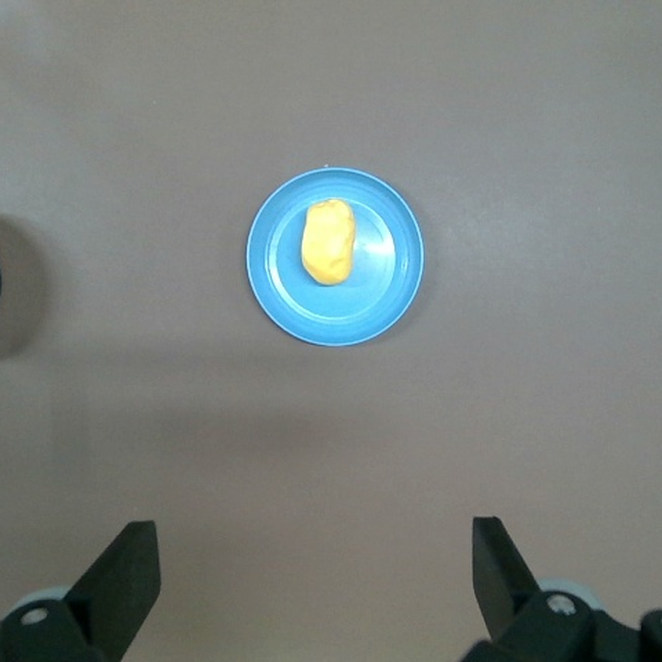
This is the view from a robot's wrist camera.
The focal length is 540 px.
<question>Let's figure out how wide the blue plate is.</question>
<answer>8 inches</answer>
<question>I'd like the distance from the camera to the blue plate.</question>
<answer>Maybe 24 inches.</answer>
